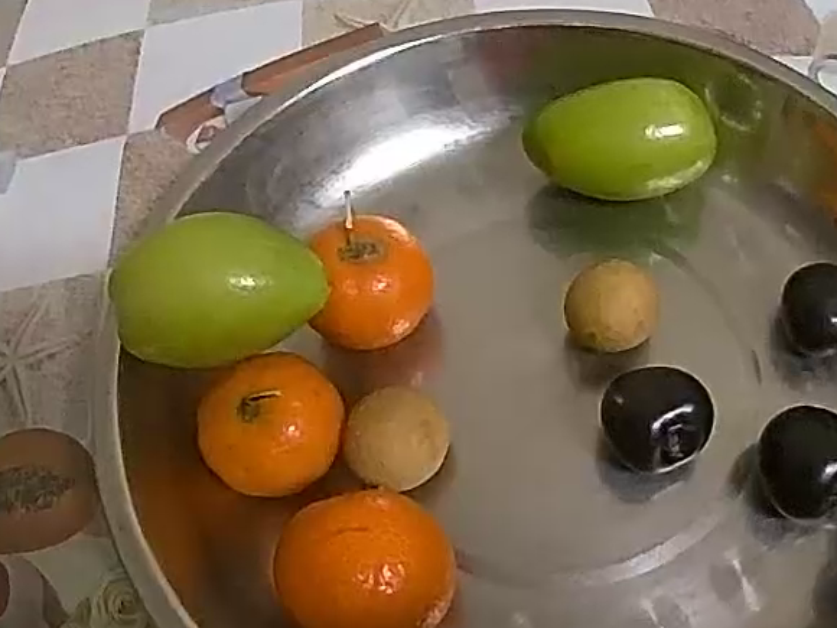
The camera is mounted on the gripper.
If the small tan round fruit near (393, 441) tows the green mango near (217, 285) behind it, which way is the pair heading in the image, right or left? right
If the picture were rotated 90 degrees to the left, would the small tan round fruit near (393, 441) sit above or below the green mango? above
